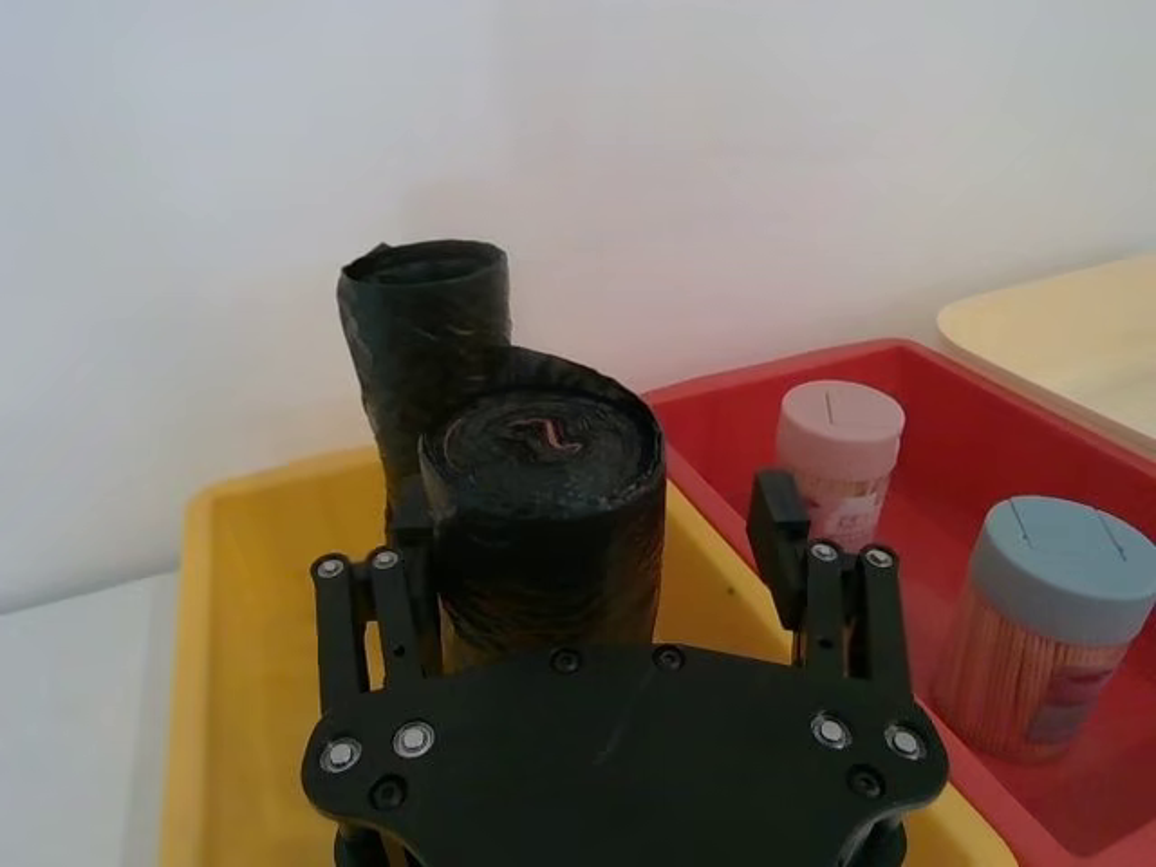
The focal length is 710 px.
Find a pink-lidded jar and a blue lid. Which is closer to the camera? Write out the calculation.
Pink-lidded jar: pixel (840, 428), depth ≈ 30.9 cm
Blue lid: pixel (1066, 569), depth ≈ 22.7 cm
Compare the depths: 22.7 < 30.9
Answer: blue lid
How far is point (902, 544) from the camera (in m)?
0.372
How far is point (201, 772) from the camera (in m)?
0.197
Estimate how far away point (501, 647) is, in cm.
15.6
